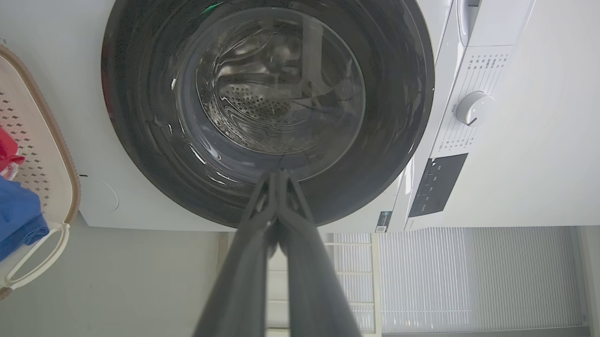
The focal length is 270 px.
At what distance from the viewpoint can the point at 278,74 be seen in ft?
1.463

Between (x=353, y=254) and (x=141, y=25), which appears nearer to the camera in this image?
(x=141, y=25)

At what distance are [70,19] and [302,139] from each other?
0.405 m

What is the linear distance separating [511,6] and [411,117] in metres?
0.212

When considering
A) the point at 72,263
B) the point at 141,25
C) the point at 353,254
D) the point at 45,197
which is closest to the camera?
the point at 141,25

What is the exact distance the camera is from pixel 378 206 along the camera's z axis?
576mm

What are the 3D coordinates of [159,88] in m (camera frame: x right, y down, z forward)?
(-0.217, -0.124, 0.391)

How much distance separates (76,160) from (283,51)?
17.81 inches

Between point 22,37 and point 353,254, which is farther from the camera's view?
point 353,254

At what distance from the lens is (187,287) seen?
128.2cm

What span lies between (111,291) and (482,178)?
1008 millimetres

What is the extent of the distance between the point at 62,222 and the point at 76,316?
0.374 metres

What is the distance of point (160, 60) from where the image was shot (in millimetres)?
368

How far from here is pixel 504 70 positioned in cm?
43.4

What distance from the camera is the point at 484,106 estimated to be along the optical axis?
17.86 inches

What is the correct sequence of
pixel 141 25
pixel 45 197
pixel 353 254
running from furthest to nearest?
pixel 353 254, pixel 45 197, pixel 141 25

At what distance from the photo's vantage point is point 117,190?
53.6cm

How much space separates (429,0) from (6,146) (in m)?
0.649

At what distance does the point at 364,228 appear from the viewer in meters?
0.611

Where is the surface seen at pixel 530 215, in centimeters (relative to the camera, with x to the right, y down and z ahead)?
(58.9, 11.9, 68.3)

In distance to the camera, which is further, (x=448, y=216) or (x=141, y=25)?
(x=448, y=216)

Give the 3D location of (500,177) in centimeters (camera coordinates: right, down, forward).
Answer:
(43.7, 1.9, 58.5)

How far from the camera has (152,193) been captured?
0.541 metres
